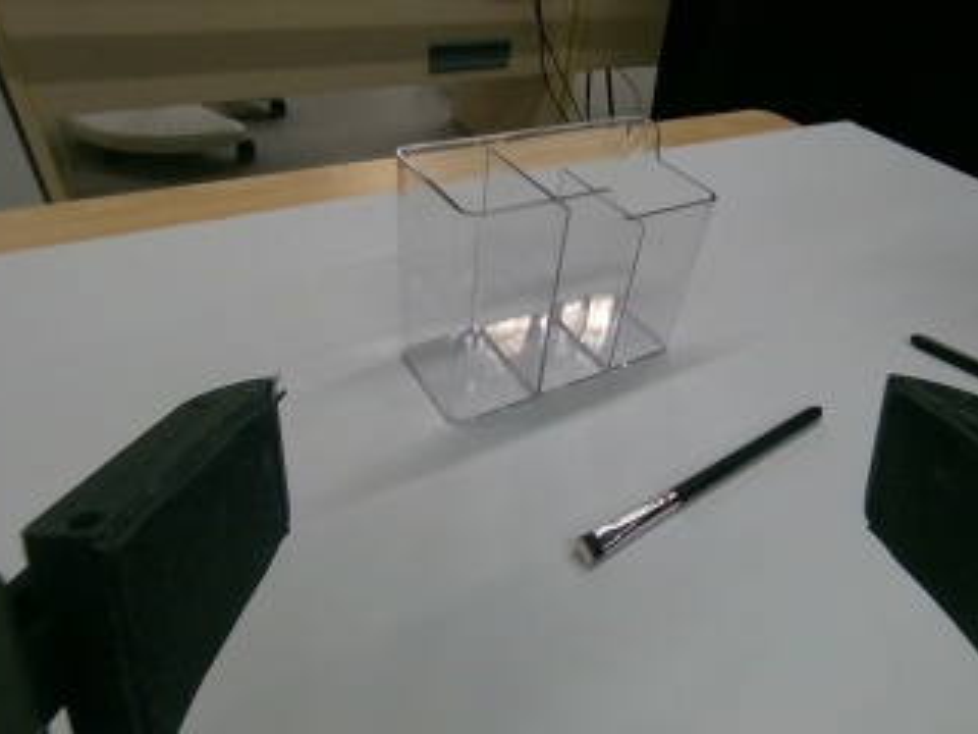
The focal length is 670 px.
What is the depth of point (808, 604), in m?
0.23
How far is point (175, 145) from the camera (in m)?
1.68
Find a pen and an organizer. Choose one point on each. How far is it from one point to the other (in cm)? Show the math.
Pen: pixel (621, 530), depth: about 24.7 cm
Organizer: pixel (554, 221), depth: about 24.1 cm
Difference in the image plane: about 11.6 cm
Depth difference = 24.7 - 24.1 = 0.6 cm
Straight-line distance = sqrt(difference in the image plane^2 + depth difference^2) = sqrt(11.6^2 + 0.6^2) = 11.6 cm
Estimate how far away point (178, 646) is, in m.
0.07
